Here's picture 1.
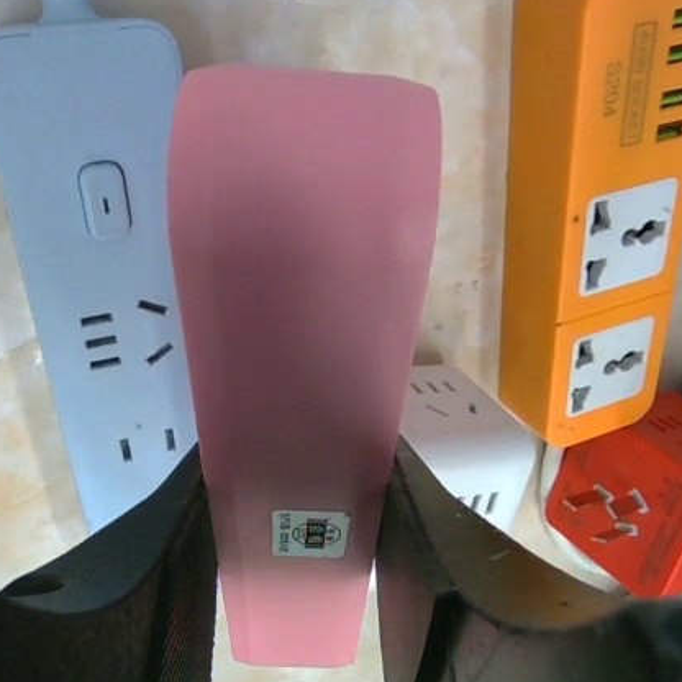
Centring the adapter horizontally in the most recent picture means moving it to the left.
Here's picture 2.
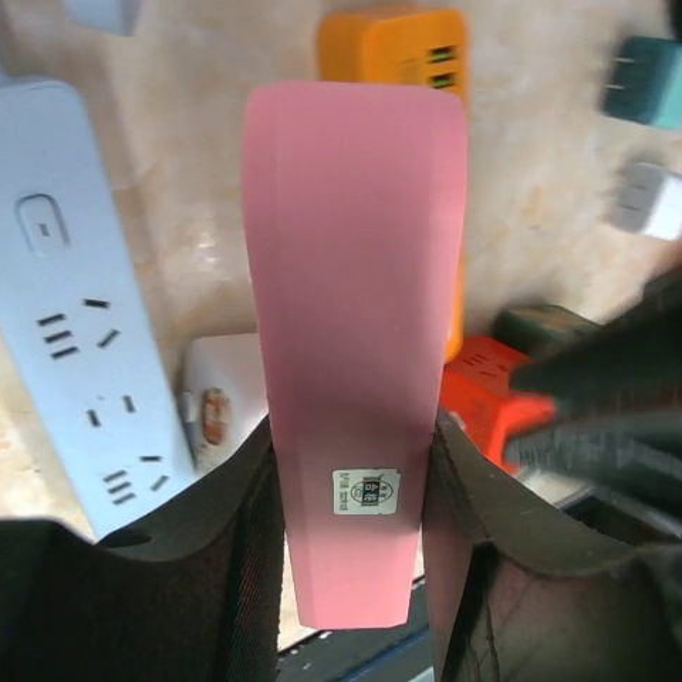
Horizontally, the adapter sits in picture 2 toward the left.
